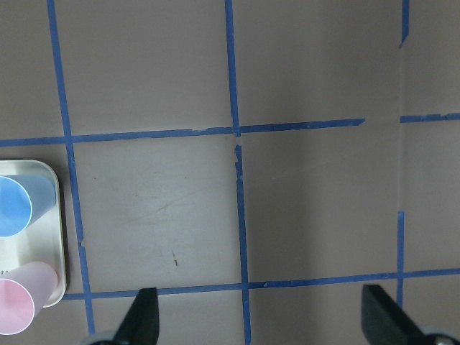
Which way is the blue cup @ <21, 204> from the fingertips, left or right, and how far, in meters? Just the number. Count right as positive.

-0.315

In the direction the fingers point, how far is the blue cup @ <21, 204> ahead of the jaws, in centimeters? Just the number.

31.0

